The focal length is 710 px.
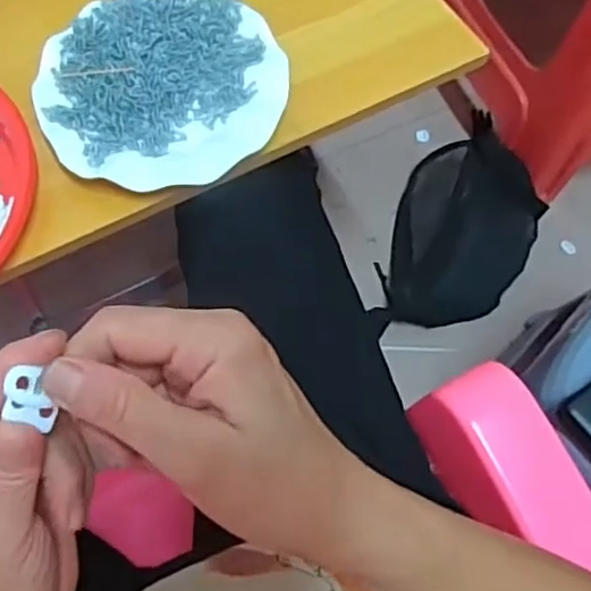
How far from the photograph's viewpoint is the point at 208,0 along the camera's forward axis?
52.4 cm

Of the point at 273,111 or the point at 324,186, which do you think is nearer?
the point at 273,111

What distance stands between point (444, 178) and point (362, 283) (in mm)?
190

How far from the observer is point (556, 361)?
28.15 inches

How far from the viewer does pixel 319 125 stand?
539mm

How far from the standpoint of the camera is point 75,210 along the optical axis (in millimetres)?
475

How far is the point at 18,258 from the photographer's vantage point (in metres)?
0.462

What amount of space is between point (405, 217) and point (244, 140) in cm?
57.8

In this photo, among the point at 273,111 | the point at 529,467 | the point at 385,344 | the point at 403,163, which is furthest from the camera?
the point at 403,163

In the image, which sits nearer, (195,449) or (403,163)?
(195,449)

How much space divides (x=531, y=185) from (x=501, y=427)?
0.631m

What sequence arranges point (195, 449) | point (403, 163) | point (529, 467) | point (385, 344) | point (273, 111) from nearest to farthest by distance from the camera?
point (195, 449)
point (529, 467)
point (273, 111)
point (385, 344)
point (403, 163)

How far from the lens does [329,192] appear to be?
3.444ft

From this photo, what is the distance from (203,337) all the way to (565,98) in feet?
2.608

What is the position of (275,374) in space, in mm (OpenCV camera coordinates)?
(-9, 28, 259)

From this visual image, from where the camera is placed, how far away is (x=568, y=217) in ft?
3.419

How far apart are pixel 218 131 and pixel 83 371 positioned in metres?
0.299

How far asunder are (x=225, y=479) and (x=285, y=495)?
0.020 m

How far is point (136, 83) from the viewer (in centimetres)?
50.4

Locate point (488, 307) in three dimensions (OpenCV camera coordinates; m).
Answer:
(0.252, 0.012, 0.991)

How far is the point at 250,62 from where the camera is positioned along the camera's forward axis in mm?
517

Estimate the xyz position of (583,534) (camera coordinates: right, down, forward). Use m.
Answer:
(0.160, 0.133, 0.441)

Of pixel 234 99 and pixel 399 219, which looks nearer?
pixel 234 99
